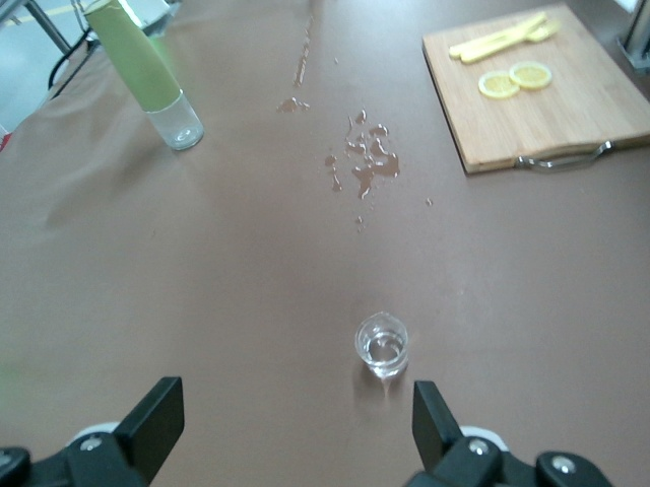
> check: width of the cup at <382, 337> < 5cm?
No.
